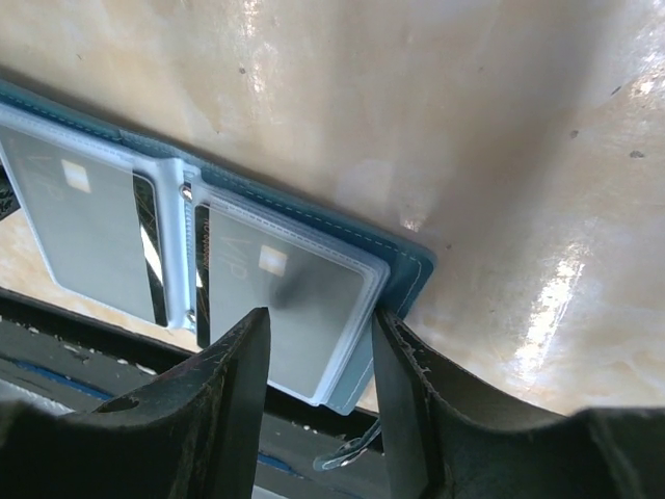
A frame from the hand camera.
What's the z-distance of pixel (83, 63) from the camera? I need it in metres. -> 0.127m
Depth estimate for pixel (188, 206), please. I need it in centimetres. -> 14.0cm
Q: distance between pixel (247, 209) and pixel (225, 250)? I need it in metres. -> 0.020m
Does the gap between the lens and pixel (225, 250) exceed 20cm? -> no
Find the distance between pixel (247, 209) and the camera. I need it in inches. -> 5.0in
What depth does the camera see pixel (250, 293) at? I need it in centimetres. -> 15.2cm
